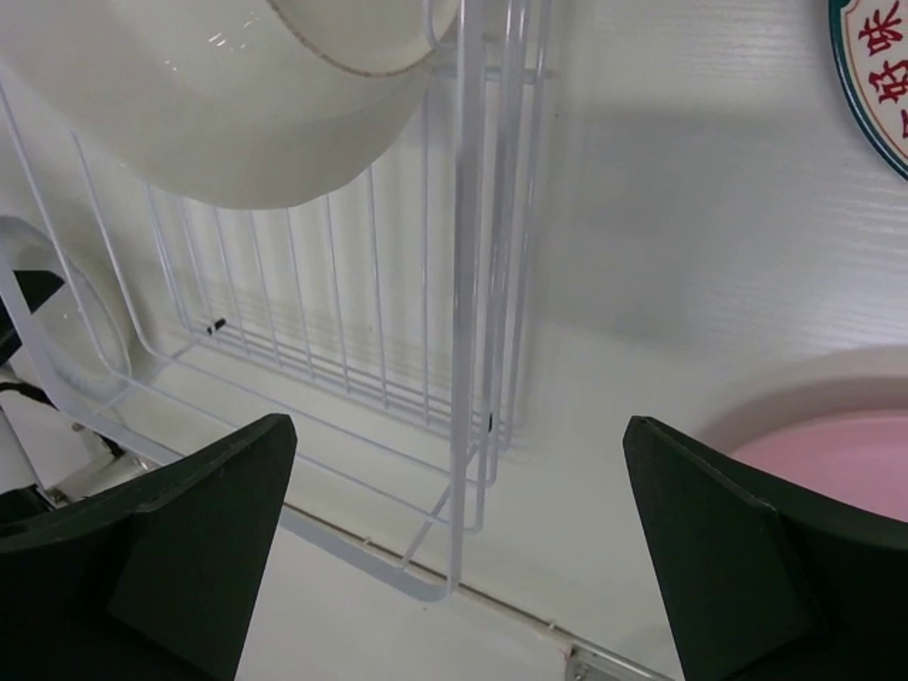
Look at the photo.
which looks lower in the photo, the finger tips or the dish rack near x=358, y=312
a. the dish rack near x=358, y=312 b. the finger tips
b.
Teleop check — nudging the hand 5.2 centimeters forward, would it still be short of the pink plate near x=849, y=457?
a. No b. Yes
a.
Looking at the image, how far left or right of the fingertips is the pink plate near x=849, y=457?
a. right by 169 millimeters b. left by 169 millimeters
a.
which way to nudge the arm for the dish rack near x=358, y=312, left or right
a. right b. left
b.
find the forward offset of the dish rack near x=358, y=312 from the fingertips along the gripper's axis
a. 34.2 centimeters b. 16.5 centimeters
b.
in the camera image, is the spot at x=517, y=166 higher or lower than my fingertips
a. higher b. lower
a.
